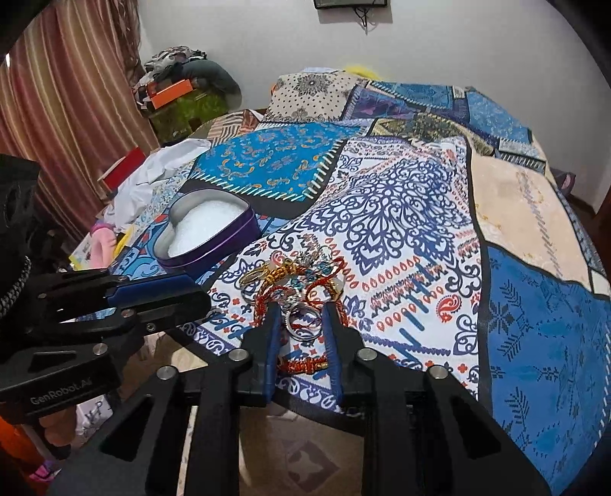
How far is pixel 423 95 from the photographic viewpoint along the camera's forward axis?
525mm

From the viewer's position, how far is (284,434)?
71 millimetres

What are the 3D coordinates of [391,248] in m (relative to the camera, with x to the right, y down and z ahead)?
(0.057, -0.002, 0.135)

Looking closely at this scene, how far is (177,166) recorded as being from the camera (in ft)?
2.320

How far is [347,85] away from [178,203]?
556mm

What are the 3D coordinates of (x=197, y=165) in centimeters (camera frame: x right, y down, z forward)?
(-16.0, -14.0, 33.4)

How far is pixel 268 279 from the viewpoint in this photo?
5.68 inches

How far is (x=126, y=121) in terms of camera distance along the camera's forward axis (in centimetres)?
120.0

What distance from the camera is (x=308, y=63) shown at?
1.121m

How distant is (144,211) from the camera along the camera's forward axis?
13.97 inches

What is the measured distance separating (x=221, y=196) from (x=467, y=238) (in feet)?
0.740

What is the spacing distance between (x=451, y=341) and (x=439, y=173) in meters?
0.145

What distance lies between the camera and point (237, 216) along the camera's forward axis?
8.37 inches

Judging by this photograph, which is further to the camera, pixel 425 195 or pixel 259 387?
pixel 425 195

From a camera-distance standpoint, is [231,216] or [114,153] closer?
[231,216]

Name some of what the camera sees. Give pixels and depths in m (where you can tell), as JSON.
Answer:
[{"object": "heart-shaped tin", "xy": [208, 233]}, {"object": "patterned cloth", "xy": [401, 214], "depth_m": 0.150}, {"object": "red braided cord", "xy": [306, 366]}, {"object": "silver ring", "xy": [304, 319]}]

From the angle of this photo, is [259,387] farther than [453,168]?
No

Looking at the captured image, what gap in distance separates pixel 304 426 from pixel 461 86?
156.9cm
